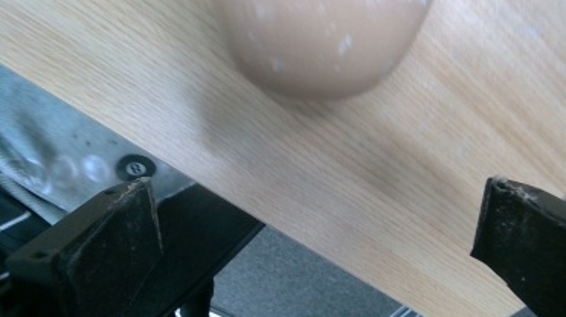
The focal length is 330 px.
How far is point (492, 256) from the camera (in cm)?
8.7
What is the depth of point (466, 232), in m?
0.137
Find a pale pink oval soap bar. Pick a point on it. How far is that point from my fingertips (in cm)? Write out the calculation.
Where the fingertips would meet: at (324, 198), depth ~ 11.2 cm
Pale pink oval soap bar: at (318, 46), depth ~ 8.0 cm
Forward = object depth - fingertip depth = 8.0 - 11.2 = -3.2 cm
Right of the fingertips ~ -0.4 cm
Down from the fingertips ~ -3.9 cm
Total distance = sqrt(forward**2 + right**2 + down**2) = sqrt((-3.2)**2 + (-0.4)**2 + (-3.9)**2) = 5.1 cm
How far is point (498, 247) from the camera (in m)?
0.084
